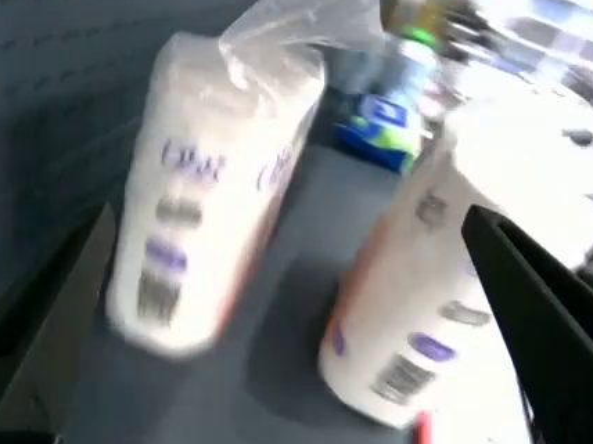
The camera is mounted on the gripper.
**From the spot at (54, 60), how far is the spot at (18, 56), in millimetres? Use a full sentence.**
The spot at (54, 60) and the spot at (18, 56) are 33 mm apart.

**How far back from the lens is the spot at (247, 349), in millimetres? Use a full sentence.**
Seen from the camera, the spot at (247, 349) lies at a depth of 289 mm.

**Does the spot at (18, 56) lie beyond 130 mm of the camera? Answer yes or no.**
yes

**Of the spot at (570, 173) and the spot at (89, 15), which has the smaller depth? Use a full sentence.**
In the depth comparison of the spot at (570, 173) and the spot at (89, 15), the closer one is the spot at (570, 173).

